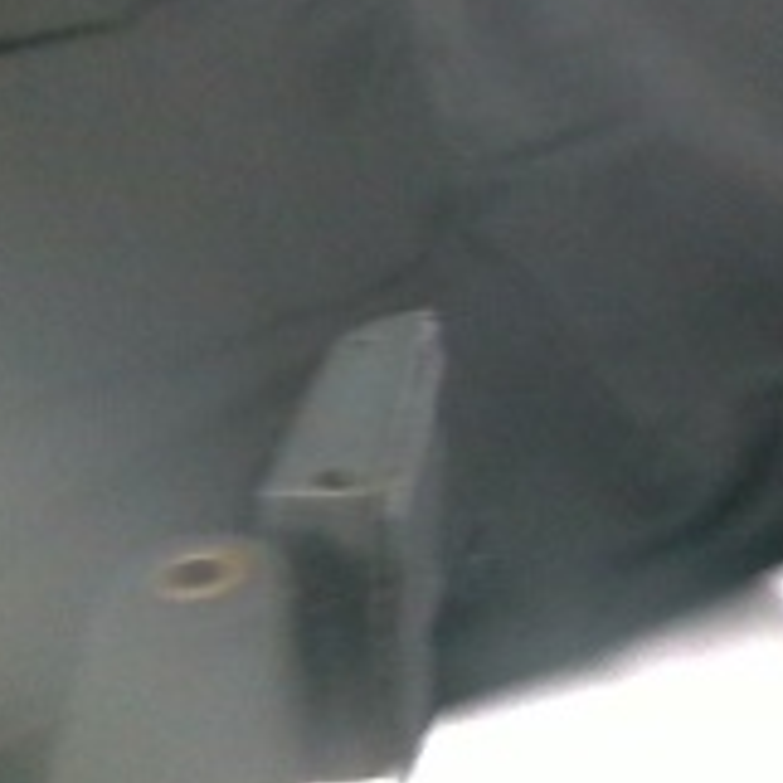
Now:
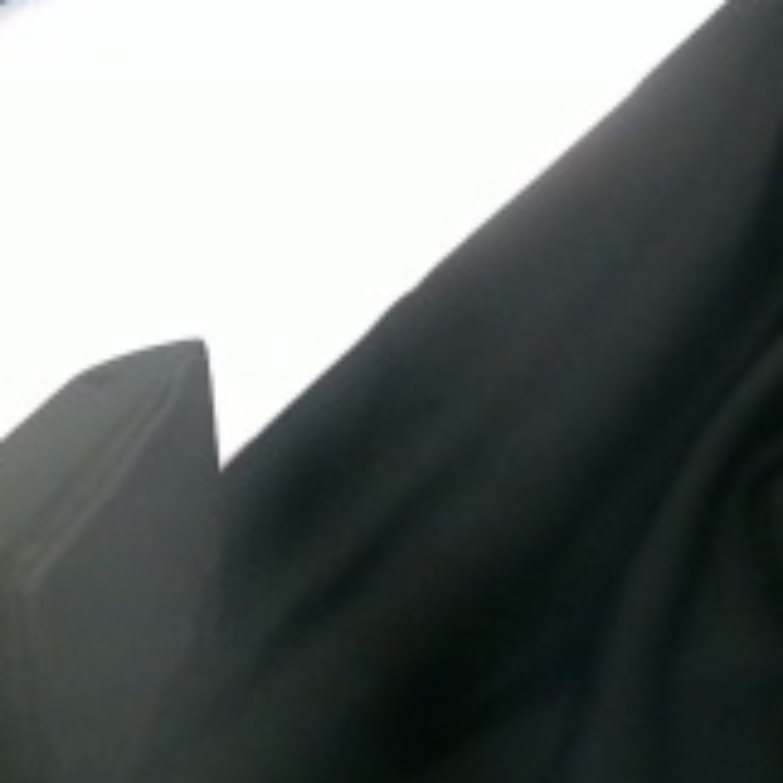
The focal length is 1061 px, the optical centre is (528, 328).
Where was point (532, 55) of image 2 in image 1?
out of view
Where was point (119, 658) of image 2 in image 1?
on the gripper
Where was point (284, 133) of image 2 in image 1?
out of view
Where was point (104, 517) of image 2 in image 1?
on the gripper
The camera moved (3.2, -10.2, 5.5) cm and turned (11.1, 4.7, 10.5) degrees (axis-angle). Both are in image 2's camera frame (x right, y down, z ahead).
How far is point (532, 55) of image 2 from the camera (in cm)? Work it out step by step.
Same point in image 1: out of view, so can't triangulate
Depth by eye ≈ 23.7 cm
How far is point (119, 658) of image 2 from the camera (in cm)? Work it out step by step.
Same point in image 1: it moves with the camera, so can't triangulate
Depth by eye ≈ 7.4 cm
